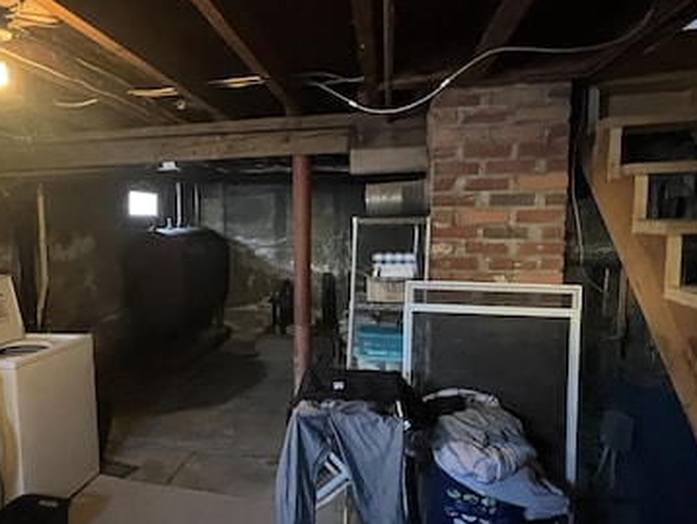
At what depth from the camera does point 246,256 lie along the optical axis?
743 cm

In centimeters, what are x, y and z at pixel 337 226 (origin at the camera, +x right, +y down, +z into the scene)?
(-20, -46, 723)

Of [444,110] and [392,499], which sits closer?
[392,499]

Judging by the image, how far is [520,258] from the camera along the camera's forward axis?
8.07ft

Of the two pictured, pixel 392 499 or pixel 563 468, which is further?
pixel 563 468

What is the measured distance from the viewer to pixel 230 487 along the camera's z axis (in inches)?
119

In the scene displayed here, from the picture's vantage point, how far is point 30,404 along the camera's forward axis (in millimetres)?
2355

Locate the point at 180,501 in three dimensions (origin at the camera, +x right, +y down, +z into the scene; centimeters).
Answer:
(-94, 133, 282)

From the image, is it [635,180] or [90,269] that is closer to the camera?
[635,180]

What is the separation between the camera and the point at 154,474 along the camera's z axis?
3.11 meters

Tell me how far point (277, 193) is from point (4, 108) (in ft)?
15.7

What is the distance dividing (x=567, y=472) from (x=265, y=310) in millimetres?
5501

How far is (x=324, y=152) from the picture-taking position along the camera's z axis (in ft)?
9.42

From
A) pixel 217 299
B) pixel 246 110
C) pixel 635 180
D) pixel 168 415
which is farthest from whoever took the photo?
pixel 217 299

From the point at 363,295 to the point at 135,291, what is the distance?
108 inches

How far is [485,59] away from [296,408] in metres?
1.45

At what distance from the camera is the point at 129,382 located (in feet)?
15.8

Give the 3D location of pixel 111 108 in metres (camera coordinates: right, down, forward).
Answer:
(-1.31, -0.85, 2.81)

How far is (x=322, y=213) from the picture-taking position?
7210mm

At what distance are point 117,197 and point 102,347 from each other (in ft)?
5.15

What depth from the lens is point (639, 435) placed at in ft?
8.87

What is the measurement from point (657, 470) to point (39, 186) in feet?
13.5

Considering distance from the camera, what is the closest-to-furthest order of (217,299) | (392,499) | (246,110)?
1. (392,499)
2. (246,110)
3. (217,299)
